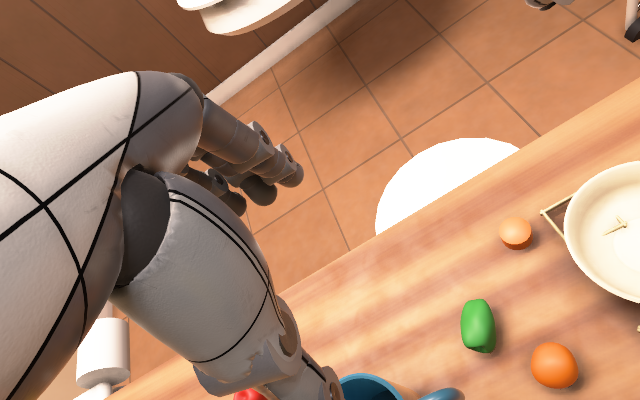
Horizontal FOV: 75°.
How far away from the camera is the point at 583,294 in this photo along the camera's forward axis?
0.36 meters

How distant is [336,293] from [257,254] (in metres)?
0.39

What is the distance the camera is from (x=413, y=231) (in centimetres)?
46.5

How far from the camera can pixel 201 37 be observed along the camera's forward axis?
1.96 metres

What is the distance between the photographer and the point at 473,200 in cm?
44.6

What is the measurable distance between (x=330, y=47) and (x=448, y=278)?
1.77 metres

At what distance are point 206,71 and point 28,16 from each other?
73.6 centimetres

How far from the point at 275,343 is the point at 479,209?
377mm

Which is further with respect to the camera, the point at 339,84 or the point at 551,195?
the point at 339,84

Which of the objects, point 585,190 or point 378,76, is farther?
point 378,76

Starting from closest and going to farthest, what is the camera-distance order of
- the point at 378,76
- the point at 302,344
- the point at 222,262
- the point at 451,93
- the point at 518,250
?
the point at 222,262
the point at 518,250
the point at 302,344
the point at 451,93
the point at 378,76

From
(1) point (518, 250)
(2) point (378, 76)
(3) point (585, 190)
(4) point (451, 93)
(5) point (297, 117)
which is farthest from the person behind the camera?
(5) point (297, 117)

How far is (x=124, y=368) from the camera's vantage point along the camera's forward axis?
860 millimetres

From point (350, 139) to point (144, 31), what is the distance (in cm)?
105.2

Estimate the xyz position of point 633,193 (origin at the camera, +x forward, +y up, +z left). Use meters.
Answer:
(0.359, 0.006, -0.268)

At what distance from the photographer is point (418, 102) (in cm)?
158.4

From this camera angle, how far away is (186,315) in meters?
0.09

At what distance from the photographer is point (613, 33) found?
4.327 feet

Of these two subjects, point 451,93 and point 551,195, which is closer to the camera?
point 551,195

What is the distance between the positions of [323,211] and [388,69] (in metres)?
0.66

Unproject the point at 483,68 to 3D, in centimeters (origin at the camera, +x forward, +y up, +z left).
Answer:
(150.5, 47.1, -58.6)

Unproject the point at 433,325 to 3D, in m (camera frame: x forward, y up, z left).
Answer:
(0.410, -0.122, -0.111)

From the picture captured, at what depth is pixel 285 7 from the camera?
1162 mm
